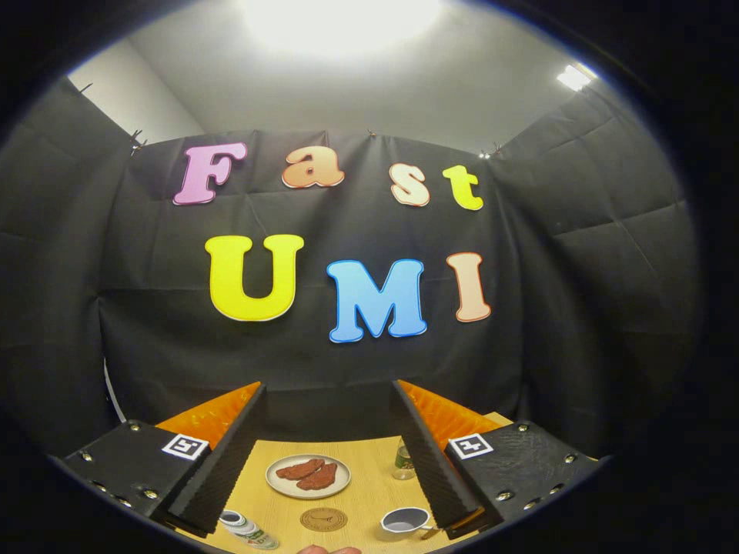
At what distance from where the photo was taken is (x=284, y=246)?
752 millimetres

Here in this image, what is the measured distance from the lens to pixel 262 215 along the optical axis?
755 millimetres

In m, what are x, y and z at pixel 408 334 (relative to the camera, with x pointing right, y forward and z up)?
(0.135, 0.829, -0.220)

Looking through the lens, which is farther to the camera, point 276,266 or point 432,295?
point 432,295

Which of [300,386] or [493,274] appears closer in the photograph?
[300,386]

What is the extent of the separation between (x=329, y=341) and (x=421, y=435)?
0.701 m

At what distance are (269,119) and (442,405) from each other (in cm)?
223.6

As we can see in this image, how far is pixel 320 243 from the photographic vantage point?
807 millimetres

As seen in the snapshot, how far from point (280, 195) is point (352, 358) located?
0.676 m

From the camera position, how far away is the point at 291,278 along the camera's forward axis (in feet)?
2.422

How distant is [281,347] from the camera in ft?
2.290

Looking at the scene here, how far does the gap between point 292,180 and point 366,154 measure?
1.121 feet

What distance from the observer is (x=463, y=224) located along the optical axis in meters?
0.980

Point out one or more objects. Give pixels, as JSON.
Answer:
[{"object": "bottle", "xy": [248, 530]}, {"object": "coaster", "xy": [323, 518]}]

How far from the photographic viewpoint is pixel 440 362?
0.863 metres

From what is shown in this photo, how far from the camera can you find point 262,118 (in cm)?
150.9

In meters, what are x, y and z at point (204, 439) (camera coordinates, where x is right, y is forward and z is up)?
(-0.061, 0.061, -0.072)
